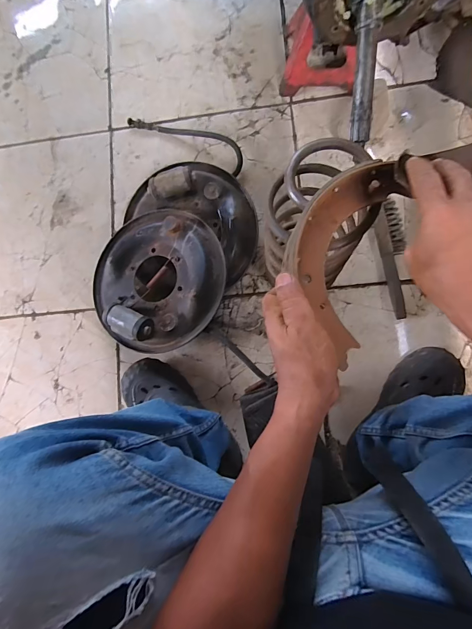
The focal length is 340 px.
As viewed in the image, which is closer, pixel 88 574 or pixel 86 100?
pixel 88 574

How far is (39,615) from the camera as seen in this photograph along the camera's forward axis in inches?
8.71

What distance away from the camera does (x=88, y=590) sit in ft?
0.780

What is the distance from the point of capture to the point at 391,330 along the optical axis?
65.1cm

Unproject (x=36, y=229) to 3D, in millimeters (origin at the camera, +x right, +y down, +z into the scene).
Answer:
(-452, -194, 763)

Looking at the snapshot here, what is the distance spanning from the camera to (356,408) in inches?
25.23

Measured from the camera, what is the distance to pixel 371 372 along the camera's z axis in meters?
0.651

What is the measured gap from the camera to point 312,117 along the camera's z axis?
0.710 m

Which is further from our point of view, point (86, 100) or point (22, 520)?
point (86, 100)

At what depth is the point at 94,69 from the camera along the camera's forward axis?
0.782 meters

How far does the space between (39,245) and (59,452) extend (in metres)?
0.638

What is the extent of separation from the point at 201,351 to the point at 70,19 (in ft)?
2.748

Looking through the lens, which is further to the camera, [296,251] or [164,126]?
[164,126]

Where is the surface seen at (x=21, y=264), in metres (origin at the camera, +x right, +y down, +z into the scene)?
(-0.479, -0.113, 0.751)

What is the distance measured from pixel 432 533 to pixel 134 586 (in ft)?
0.833

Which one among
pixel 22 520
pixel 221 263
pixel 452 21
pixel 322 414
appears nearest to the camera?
pixel 22 520

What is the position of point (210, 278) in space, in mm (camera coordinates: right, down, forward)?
(-45, -64, 598)

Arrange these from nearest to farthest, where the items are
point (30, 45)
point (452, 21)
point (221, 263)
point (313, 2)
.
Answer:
point (313, 2)
point (221, 263)
point (452, 21)
point (30, 45)

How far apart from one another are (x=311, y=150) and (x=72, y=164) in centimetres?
59.5

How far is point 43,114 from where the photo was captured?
780 mm

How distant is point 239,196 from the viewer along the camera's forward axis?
66.1 centimetres

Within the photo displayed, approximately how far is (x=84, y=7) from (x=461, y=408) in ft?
3.659

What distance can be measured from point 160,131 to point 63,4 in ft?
1.349
